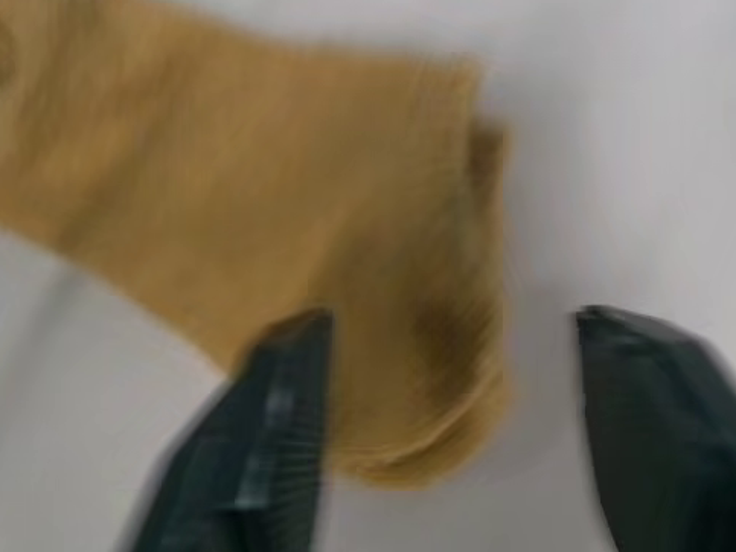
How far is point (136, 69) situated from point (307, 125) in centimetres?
5.2

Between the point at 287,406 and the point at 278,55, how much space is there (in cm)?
11.3

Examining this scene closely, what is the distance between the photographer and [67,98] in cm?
15.8

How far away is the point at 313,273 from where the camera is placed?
124 mm

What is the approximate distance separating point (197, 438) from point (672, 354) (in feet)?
0.188

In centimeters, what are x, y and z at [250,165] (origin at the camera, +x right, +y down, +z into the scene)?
(-2.8, -2.7, 14.8)

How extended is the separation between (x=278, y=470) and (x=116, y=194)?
0.369 ft

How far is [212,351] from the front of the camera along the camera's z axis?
132 millimetres

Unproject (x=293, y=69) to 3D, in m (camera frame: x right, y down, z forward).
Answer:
(-0.019, -0.052, 0.153)

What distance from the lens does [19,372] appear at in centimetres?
15.4

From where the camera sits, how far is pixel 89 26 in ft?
0.525

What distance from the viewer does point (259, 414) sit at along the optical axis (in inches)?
2.67

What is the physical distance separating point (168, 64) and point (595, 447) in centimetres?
13.9

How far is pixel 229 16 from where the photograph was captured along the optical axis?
180mm

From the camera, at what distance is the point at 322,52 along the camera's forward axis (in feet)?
0.497

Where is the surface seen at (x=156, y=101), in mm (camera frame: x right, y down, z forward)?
(-55, -45, 158)

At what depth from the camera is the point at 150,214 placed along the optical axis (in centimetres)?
15.1
